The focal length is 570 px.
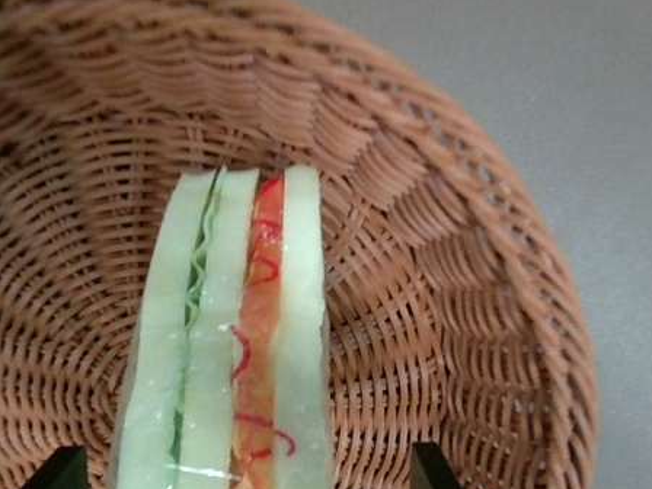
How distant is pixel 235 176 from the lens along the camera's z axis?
18.2 cm

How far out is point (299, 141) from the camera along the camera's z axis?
19.6cm

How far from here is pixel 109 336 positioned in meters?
0.214

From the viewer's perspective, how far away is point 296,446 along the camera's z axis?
0.447 feet

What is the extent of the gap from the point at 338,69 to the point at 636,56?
0.424 feet

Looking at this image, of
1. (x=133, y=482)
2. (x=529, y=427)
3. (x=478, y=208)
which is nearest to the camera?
(x=133, y=482)

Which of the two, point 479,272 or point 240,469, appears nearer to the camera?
point 240,469

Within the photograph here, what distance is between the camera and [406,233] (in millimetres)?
205

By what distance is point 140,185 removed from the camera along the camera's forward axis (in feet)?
0.667

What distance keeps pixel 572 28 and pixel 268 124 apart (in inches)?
4.77

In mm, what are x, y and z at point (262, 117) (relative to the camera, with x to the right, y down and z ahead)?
(-21, -43, 190)

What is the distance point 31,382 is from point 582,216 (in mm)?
225

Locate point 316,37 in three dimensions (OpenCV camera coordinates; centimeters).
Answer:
(-0.3, -5.8, 15.7)

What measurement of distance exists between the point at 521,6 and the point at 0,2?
17.3cm

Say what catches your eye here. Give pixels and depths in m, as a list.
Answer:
- basket (440,242): 0.194 m
- sandwich (229,379): 0.142 m

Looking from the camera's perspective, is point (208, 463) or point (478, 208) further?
point (478, 208)

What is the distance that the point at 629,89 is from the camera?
8.46 inches

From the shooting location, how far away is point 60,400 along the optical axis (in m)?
0.219
